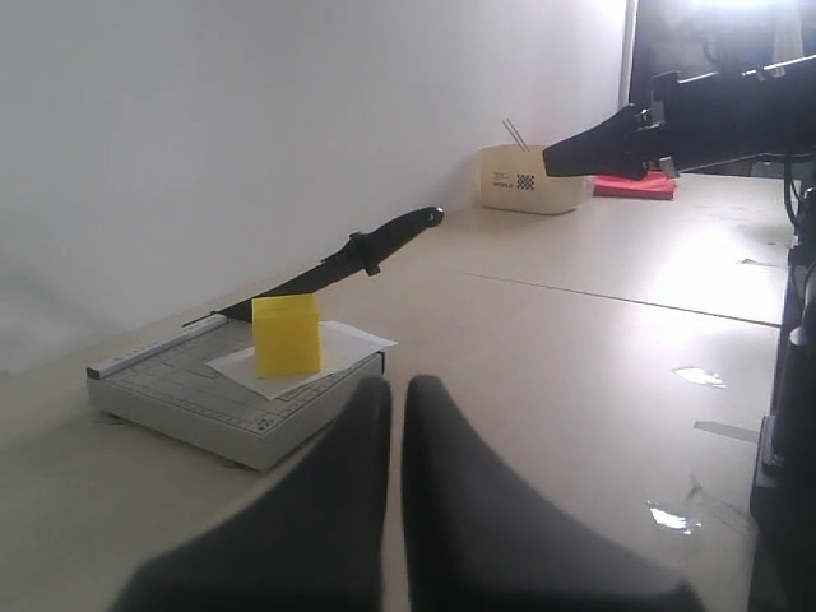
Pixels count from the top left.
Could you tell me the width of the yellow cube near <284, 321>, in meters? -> about 0.060 meters
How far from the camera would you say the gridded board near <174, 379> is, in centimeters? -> about 58.4 centimeters
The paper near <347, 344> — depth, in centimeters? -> about 64.3 centimeters
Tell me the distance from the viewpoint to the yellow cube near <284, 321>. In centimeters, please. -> about 57.2 centimeters
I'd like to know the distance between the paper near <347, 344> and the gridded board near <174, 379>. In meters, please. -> about 0.171 meters
